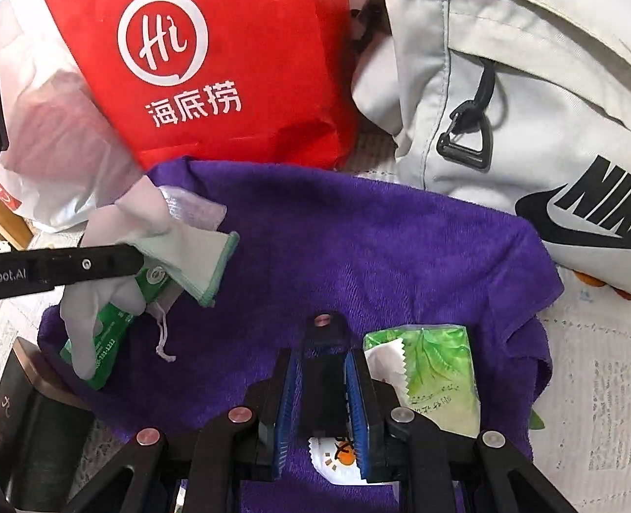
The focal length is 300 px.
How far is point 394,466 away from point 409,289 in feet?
0.419

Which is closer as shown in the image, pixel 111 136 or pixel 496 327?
pixel 496 327

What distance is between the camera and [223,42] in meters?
0.160

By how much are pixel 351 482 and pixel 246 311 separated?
0.123 m

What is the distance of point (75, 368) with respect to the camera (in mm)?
135

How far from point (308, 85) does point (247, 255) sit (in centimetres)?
13.0

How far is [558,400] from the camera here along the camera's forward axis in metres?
0.123

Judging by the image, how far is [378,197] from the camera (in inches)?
7.79

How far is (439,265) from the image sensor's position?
17.9cm

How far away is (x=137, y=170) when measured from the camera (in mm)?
307

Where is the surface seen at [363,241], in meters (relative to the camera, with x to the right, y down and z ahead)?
(0.033, -0.011, 0.205)

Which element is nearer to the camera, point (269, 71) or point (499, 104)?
point (499, 104)

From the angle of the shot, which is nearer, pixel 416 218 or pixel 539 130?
pixel 539 130

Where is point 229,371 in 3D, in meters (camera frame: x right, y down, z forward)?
(-0.053, 0.069, 0.169)

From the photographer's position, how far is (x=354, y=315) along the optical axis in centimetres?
17.7

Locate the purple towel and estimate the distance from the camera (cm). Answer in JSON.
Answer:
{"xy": [364, 251], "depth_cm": 20.0}

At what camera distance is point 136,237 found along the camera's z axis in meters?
0.154

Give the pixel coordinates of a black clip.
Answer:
(325, 379)

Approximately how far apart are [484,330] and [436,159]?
0.107m
